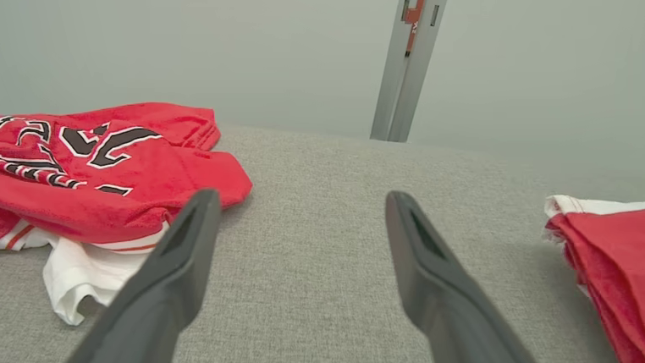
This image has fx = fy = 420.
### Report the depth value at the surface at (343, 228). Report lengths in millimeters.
323 mm

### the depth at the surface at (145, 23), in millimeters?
691 mm

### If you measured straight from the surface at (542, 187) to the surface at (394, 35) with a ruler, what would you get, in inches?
16.0 in

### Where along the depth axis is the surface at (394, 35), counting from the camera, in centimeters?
73.3 cm

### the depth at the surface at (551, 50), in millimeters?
761 mm

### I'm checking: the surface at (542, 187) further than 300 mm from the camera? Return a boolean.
true

